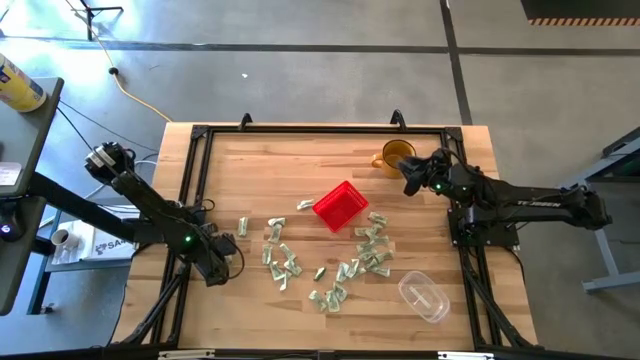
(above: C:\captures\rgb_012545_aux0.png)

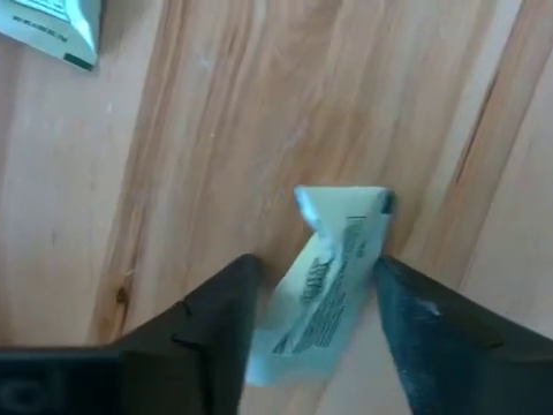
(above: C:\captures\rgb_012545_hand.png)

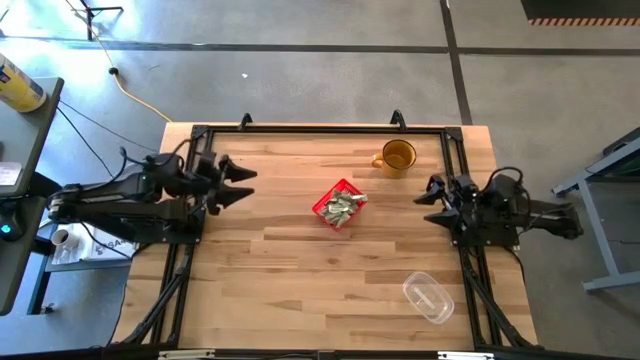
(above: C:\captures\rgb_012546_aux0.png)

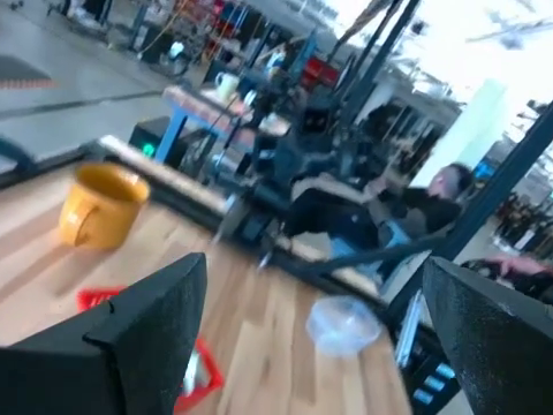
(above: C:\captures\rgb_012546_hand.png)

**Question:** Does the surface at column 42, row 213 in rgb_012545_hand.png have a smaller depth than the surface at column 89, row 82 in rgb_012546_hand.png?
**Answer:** yes

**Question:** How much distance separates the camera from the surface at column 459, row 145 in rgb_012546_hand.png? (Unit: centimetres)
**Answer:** 368.6 centimeters

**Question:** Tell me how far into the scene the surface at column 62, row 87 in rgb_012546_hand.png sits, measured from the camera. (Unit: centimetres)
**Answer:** 329.0 centimeters

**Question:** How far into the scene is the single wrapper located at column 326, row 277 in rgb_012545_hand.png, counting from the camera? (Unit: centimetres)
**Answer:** 9.3 centimeters

